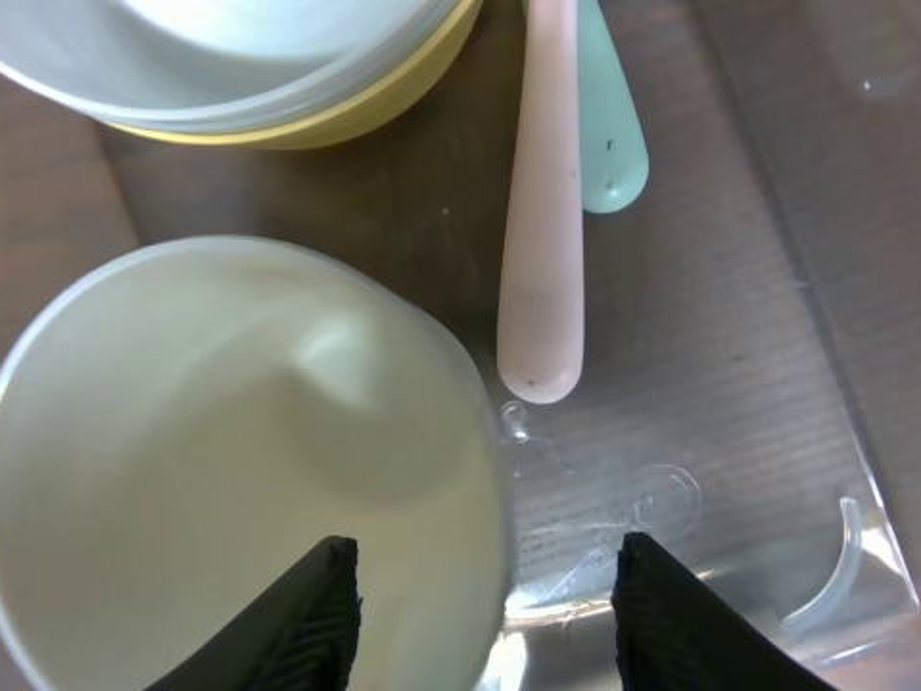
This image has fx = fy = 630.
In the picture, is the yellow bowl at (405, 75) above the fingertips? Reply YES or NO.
YES

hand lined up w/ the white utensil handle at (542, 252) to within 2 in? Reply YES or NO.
YES

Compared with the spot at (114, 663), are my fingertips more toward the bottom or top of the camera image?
Top

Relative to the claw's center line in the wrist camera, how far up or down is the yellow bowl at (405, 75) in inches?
Up 2.6 in

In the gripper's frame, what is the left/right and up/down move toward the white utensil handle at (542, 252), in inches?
Right 0.7 in, up 0.9 in

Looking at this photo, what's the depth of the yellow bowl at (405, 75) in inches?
4.7 in

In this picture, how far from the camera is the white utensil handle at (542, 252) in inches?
6.3 in

